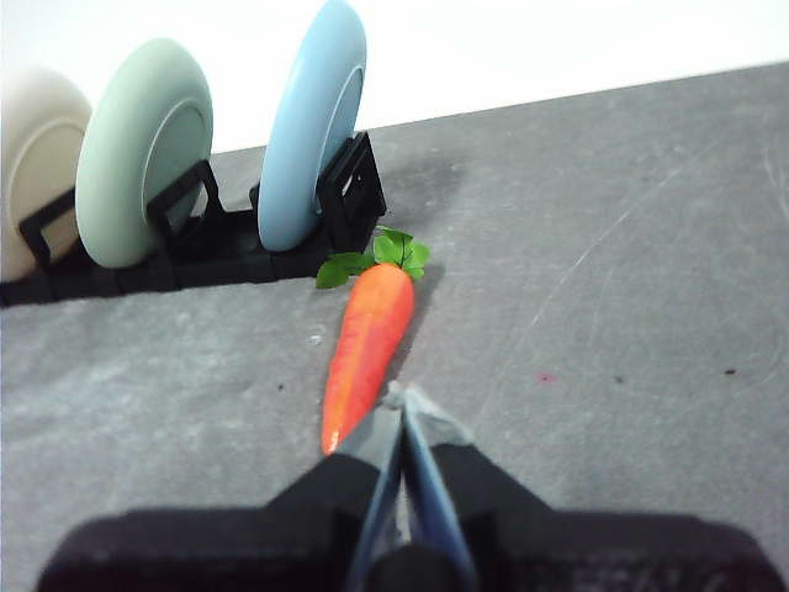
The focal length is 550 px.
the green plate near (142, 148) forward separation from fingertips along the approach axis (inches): 11.9
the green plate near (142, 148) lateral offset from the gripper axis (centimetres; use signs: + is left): +19.0
